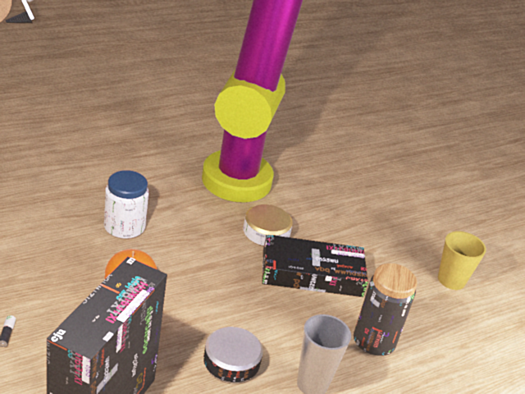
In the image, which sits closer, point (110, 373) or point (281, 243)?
point (110, 373)

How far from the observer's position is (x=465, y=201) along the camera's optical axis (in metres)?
1.659

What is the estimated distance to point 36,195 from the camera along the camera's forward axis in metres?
1.458

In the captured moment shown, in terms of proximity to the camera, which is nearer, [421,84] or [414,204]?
[414,204]

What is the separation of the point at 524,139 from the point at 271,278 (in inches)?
33.32

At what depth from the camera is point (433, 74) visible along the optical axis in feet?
6.891

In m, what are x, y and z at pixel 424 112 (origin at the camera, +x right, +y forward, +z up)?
(0.381, 1.932, 0.200)

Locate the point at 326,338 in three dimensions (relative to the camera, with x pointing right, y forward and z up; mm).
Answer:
(92, 1190, -205)

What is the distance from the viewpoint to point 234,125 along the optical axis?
4.760ft

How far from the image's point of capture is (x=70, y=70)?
5.996ft

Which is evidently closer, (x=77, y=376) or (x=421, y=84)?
(x=77, y=376)

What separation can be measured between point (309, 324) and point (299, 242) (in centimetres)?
26.7

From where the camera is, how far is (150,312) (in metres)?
1.044

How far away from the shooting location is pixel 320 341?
119.4cm

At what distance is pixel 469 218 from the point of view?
1613 millimetres

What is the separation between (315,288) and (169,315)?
0.829 ft

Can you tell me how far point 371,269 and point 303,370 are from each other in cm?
32.4

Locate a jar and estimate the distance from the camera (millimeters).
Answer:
(385, 309), 1213 millimeters
